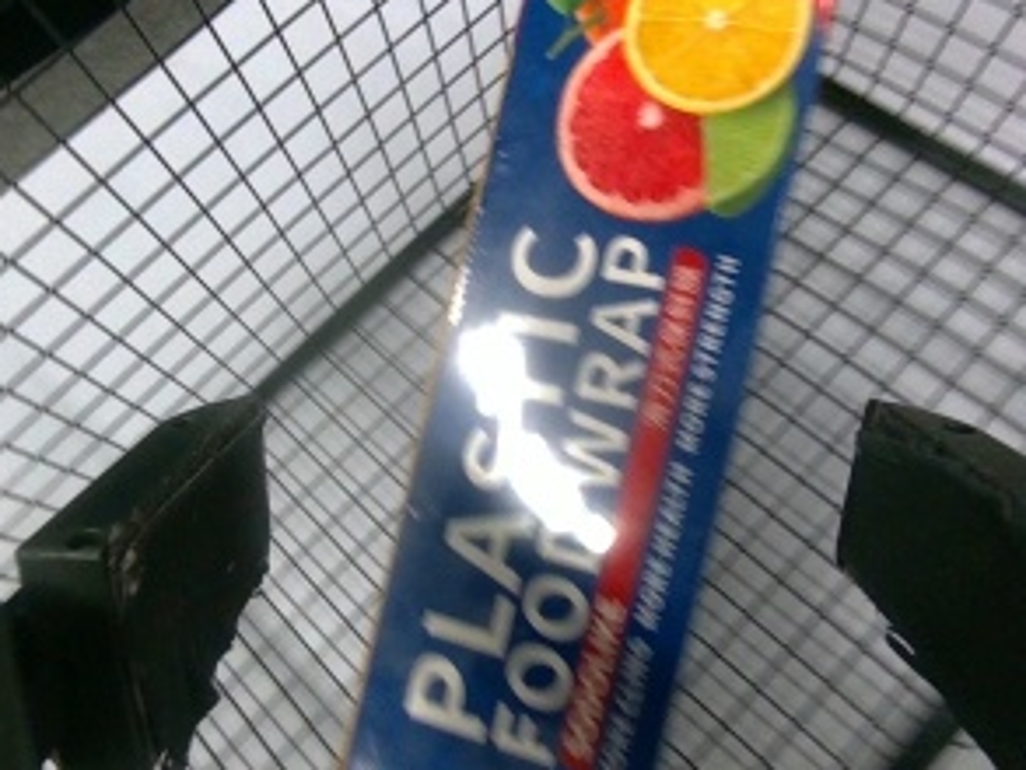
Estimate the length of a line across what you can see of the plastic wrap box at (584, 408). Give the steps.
Real size ≈ 4.8 cm
Edge pixels: (438, 374), (731, 443)
Size in pixels = √((731 − 438)² + (443 − 374)²) = 301 px
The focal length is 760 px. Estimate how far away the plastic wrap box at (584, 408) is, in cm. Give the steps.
Depth = focal length × real size ÷ size in pixels = 760 × 4.8 ÷ 301 = 12.1 cm
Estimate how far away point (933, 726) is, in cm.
18.8
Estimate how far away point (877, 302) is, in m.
0.226
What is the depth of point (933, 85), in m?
0.247
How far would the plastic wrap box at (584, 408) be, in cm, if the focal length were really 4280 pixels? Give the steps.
Depth = focal length × real size ÷ size in pixels = 4280 × 4.8 ÷ 301 = 68.3 cm
